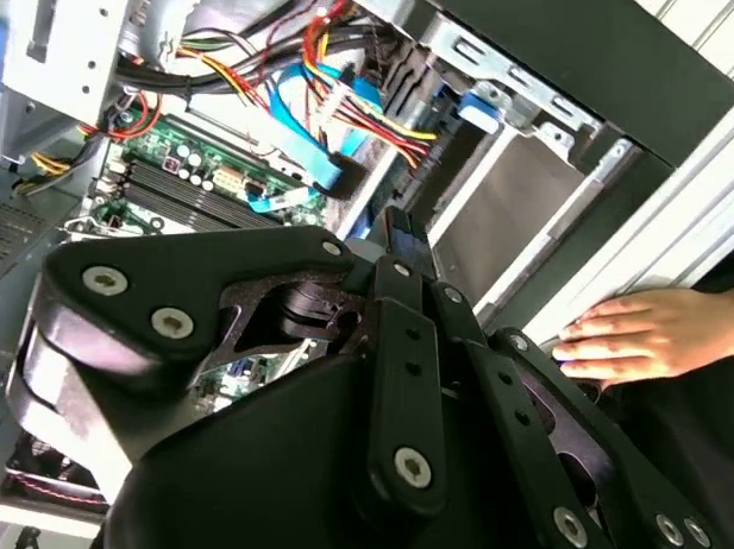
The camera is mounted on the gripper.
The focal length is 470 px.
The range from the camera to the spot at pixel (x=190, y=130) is 337mm.
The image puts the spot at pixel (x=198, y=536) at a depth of 52mm.
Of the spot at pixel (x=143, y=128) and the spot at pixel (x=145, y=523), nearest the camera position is the spot at pixel (x=145, y=523).
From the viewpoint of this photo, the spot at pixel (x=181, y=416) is 71mm away.
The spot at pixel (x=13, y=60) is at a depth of 169mm.
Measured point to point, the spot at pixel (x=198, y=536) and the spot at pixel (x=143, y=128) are 317mm apart.
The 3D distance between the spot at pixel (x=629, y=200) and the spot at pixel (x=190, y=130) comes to 285mm.
